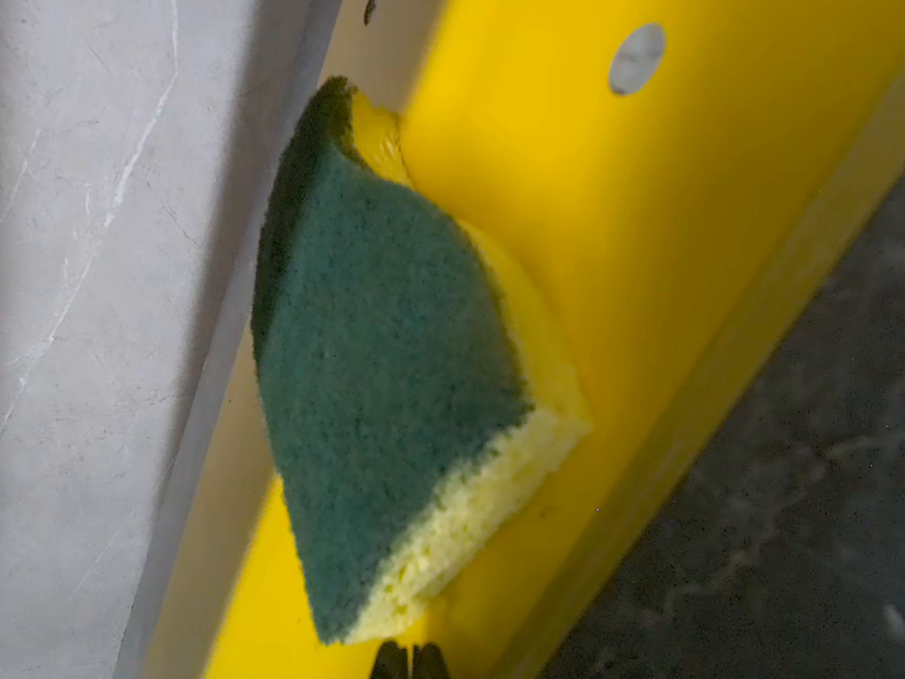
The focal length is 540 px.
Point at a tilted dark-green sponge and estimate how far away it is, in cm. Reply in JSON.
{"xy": [384, 391], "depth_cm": 9.1}
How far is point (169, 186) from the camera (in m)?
0.351
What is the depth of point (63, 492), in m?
0.457
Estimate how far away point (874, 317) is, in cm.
6.2
